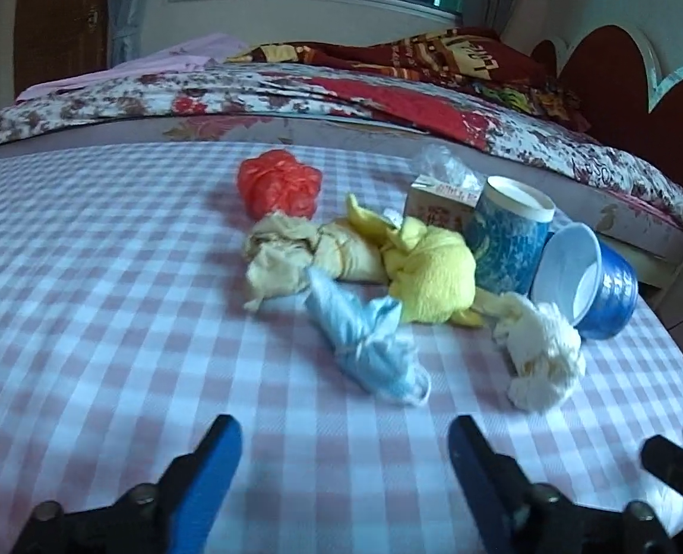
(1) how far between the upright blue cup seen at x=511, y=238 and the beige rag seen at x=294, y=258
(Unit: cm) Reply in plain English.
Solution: The straight-line distance between the upright blue cup seen at x=511, y=238 and the beige rag seen at x=294, y=258 is 13.8 cm.
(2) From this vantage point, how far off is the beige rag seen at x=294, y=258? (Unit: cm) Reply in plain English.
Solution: The beige rag seen at x=294, y=258 appears at a camera distance of 21.7 cm.
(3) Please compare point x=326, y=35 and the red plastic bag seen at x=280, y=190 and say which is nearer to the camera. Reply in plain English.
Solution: Of the two, point x=326, y=35 and the red plastic bag seen at x=280, y=190, the one nearest the camera is the red plastic bag seen at x=280, y=190.
